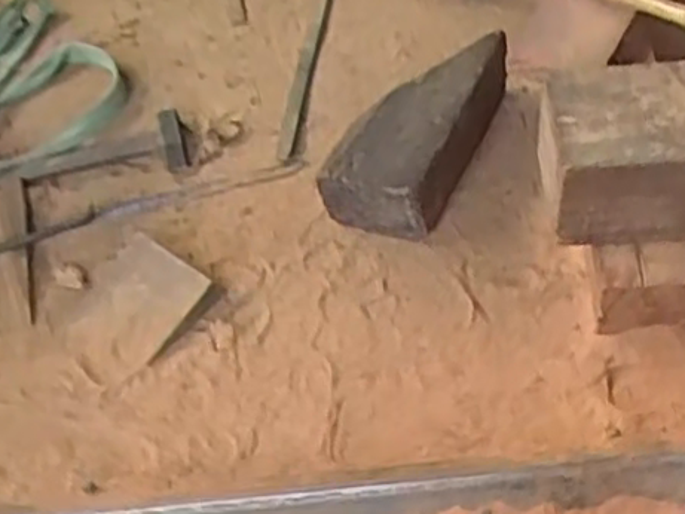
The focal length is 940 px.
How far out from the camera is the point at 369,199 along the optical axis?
1472 mm

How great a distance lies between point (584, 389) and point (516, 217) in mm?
341

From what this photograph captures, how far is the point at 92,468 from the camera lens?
141.5 cm

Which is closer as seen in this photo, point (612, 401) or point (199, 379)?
point (612, 401)

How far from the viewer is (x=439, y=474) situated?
130.2cm

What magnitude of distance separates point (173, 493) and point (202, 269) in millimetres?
406

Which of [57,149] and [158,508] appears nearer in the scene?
[158,508]

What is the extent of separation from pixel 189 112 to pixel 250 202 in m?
0.243

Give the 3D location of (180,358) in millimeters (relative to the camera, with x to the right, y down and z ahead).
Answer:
(-255, 161, 1501)

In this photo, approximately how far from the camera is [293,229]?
164.2cm

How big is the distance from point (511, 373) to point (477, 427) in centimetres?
10.3

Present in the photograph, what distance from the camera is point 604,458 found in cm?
124.7

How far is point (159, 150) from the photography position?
1748mm

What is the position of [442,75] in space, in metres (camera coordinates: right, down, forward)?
(0.167, -0.306, 1.583)

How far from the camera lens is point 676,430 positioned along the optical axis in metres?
1.285

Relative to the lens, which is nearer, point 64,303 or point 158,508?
point 158,508

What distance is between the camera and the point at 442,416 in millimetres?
1381

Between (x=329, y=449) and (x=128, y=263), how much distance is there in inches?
18.55

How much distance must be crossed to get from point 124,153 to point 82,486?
647 mm

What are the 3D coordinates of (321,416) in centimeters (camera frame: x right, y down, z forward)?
(-3.1, 24.1, 142.7)

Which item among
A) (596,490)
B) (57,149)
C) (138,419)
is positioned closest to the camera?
(596,490)

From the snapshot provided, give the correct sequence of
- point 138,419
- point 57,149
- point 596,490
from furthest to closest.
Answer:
point 57,149 > point 138,419 > point 596,490

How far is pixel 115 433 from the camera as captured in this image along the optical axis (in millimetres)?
1451
